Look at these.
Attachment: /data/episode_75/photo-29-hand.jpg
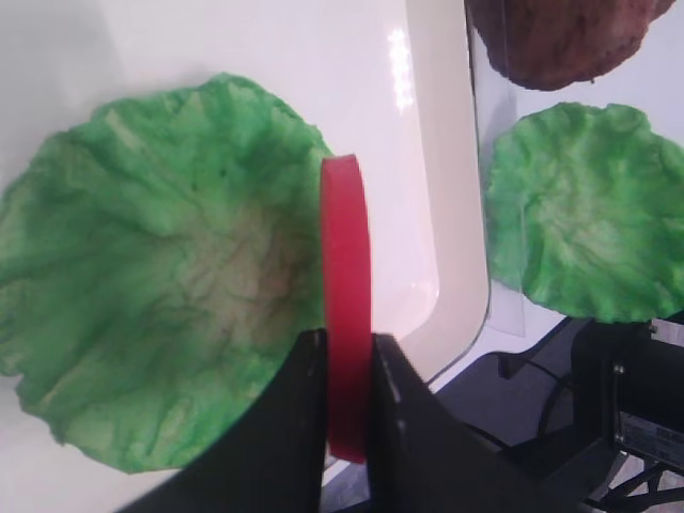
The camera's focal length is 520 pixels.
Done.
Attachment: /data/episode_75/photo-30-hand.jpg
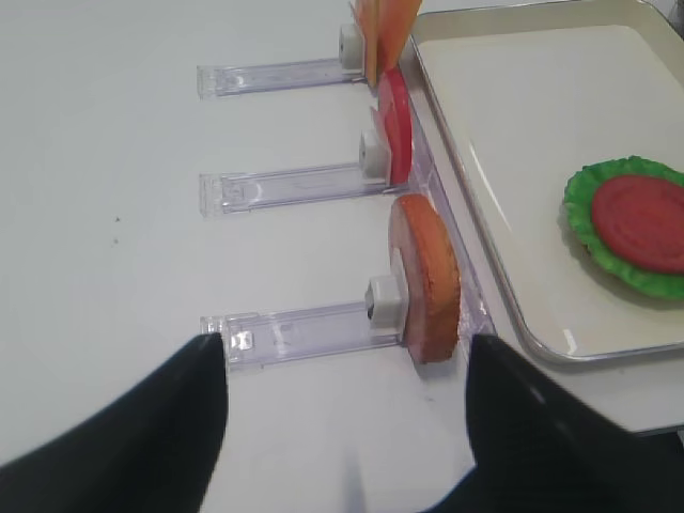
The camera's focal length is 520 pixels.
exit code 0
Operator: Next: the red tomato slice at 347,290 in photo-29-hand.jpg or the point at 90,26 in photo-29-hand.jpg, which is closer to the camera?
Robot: The red tomato slice at 347,290 in photo-29-hand.jpg.
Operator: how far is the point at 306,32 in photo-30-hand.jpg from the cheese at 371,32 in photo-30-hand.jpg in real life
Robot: Around 12.2 centimetres.
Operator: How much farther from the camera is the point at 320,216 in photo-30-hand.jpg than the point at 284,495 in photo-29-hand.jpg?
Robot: 33.7 centimetres.
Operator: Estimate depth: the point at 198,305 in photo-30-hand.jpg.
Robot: Around 35.2 centimetres.
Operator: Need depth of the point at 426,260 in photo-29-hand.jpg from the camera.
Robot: Around 26.6 centimetres.
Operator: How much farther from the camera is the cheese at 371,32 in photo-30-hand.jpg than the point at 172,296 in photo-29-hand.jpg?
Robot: 28.1 centimetres.
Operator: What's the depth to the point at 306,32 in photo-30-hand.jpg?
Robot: Around 53.4 centimetres.
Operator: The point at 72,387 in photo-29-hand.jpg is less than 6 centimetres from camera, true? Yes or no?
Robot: No.
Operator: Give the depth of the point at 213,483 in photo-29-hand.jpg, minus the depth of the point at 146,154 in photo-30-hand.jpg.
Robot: -37.0 centimetres.
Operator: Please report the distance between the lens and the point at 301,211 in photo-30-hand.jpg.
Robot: Around 40.1 centimetres.
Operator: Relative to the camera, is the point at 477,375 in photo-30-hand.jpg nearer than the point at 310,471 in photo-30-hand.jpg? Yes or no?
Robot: Yes.
